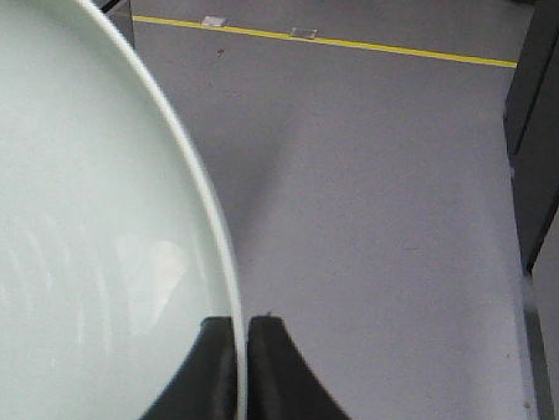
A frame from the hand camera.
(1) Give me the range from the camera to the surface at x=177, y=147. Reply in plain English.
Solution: The depth is 0.4 feet.
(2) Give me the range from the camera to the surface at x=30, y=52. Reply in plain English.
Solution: The depth is 0.4 feet.
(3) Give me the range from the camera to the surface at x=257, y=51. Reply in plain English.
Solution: The depth is 8.9 feet.
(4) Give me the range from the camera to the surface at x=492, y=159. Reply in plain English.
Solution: The depth is 6.9 feet.
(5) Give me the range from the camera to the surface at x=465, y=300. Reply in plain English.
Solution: The depth is 5.2 feet.
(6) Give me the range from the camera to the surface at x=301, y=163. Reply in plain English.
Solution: The depth is 6.7 feet.
